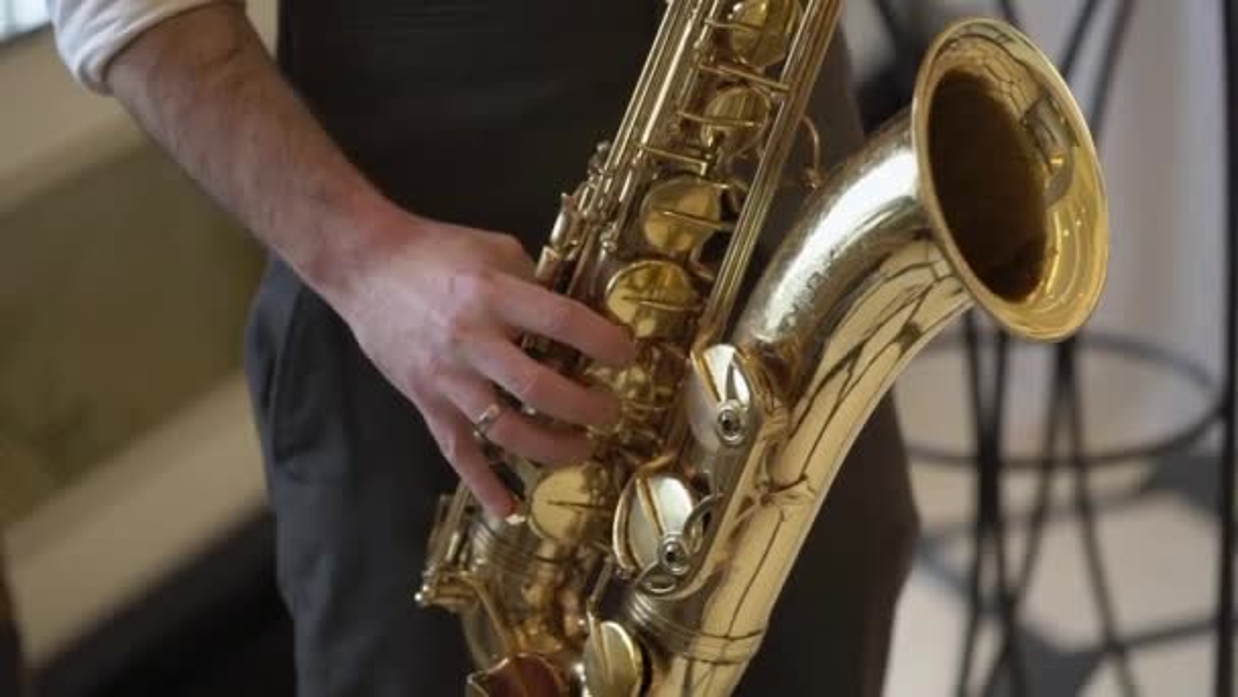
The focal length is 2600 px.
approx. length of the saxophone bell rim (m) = 0.15
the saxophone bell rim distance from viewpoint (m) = 1.22
